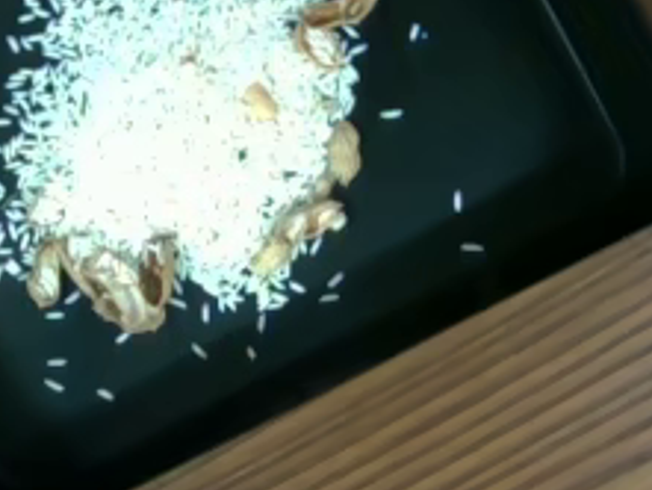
depth of the point at (399,361)

Measured from the camera, the point at (399,361) is 13.6 in away.

depth of the point at (264,391)

Measured from the camera, the point at (264,391) is 13.3 in away.

depth of the point at (405,258)

Measured from the camera, the point at (405,258) is 13.4 in away.

depth of the point at (178,22)

Measured from the camera, the point at (178,22) is 13.2 in away.

depth of the point at (69,296)

Measured from the camera, the point at (69,296) is 13.3 in away.

depth of the point at (438,302)

Measured from the camera, the point at (438,302) is 13.4 in away.

Not the pixel distance, the real one: how far is the point at (438,302) from the point at (69,296)?

Measured point to point, the point at (438,302) and the point at (69,296) are 5.1 in apart.

From this vantage point, how far off is the point at (213,10)?

Relative to the camera, the point at (213,10) sits at a depth of 13.2 in.

